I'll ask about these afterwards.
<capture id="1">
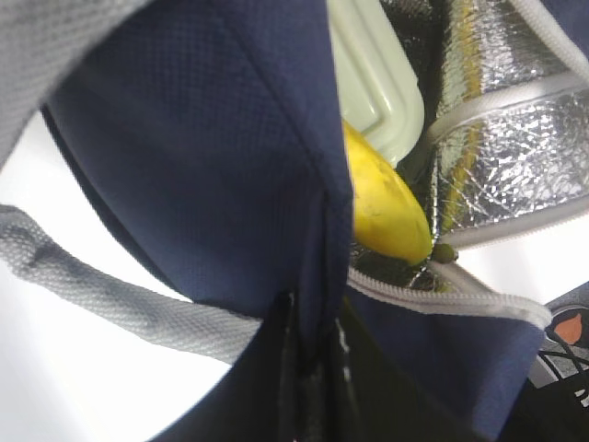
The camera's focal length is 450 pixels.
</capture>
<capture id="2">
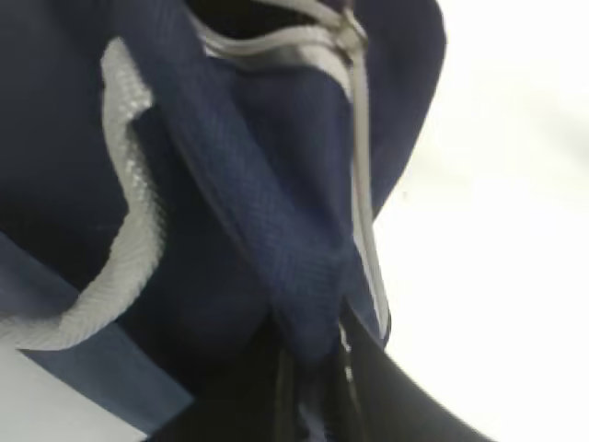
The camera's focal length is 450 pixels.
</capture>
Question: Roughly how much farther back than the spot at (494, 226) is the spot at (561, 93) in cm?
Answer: roughly 7.6 cm

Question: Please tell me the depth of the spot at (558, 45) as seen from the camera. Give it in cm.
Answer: roughly 48.6 cm

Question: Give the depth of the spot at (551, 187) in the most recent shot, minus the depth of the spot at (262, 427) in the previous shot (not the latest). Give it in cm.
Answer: 35.1 cm

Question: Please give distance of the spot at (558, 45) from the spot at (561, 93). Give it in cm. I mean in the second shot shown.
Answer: roughly 6.3 cm

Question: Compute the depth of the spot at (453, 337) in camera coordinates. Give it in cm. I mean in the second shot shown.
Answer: roughly 33.9 cm

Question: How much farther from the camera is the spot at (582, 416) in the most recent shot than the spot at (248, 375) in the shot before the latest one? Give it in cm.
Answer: 25.2 cm

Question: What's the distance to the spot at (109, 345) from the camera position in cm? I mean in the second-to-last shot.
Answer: roughly 32.1 cm

